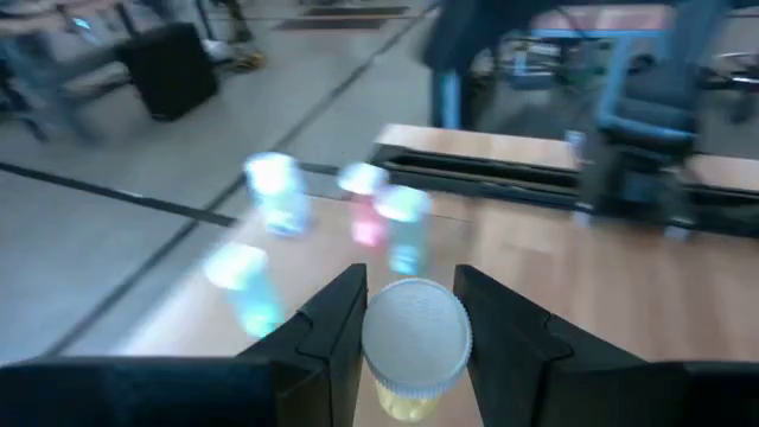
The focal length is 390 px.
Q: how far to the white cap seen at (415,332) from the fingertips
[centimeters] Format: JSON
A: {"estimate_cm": 2.4}
